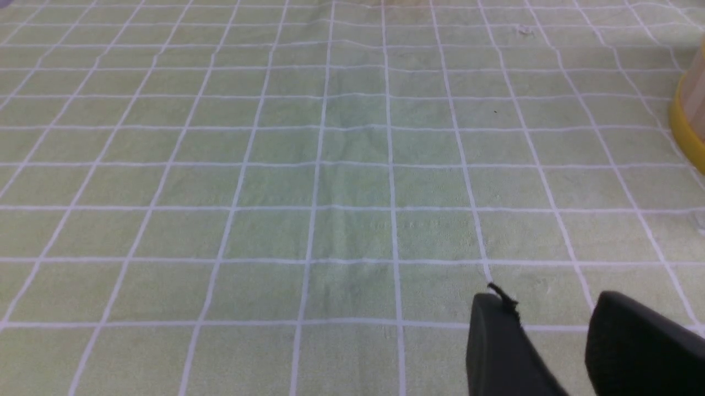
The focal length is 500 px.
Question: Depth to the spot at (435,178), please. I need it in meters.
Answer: 0.318 m

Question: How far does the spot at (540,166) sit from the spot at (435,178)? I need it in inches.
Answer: 2.8 in

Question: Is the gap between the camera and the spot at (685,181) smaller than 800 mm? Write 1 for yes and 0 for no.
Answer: 1

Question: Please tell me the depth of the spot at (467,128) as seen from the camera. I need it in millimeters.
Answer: 355 mm

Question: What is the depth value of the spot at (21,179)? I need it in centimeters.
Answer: 31.9 cm

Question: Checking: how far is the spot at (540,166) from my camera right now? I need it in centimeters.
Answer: 32.6 cm

